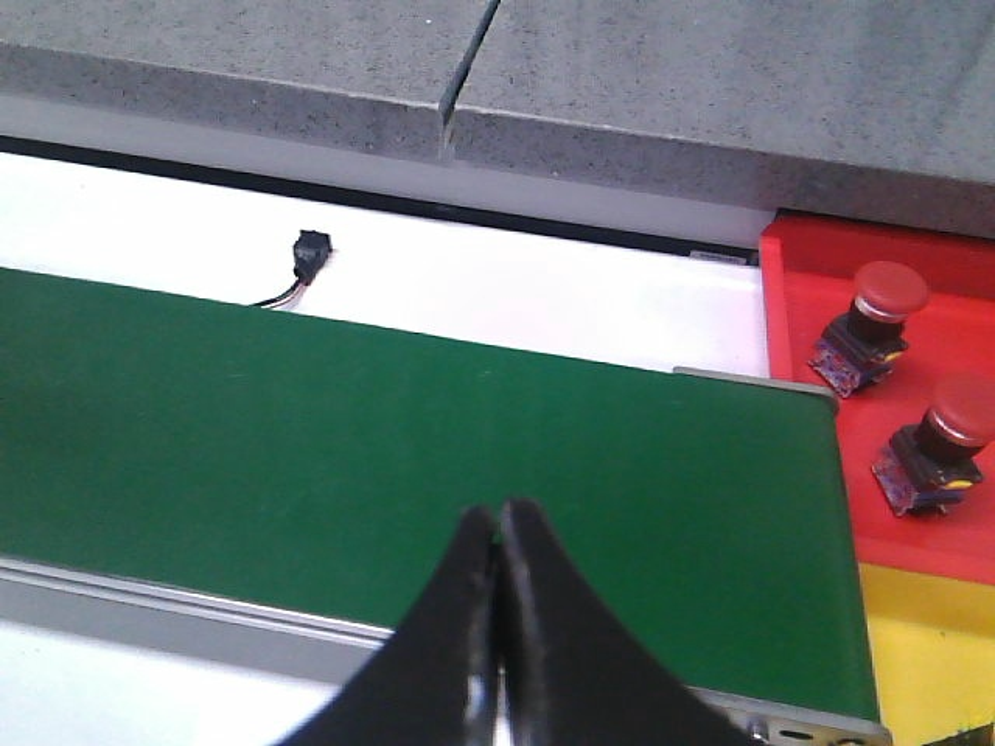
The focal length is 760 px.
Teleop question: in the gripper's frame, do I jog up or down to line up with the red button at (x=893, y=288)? down
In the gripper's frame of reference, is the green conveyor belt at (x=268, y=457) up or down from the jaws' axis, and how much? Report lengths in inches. down 3.4
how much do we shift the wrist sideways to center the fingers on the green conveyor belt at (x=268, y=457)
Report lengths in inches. left 4.0
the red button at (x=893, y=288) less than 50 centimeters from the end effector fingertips yes
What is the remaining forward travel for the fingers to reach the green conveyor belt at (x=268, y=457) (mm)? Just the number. 194
